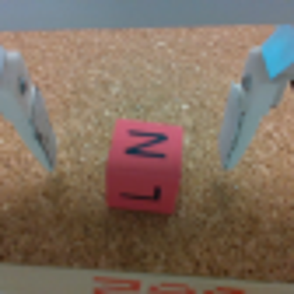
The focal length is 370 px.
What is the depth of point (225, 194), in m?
0.199
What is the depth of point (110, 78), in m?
0.253
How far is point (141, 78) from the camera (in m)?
0.256
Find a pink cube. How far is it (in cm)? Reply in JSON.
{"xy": [145, 166], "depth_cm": 16.3}
